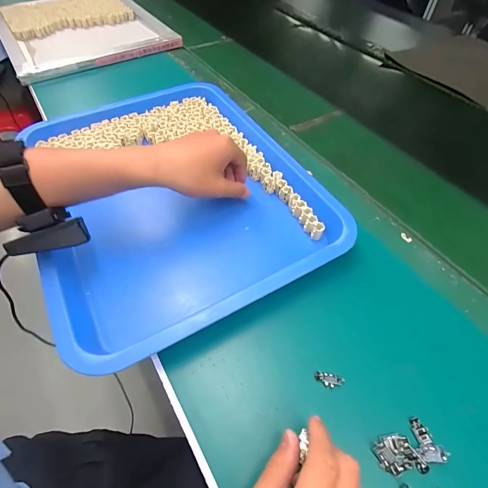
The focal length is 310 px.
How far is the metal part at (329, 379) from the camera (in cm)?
29.3
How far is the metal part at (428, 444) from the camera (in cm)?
26.2
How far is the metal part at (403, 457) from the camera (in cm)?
25.5
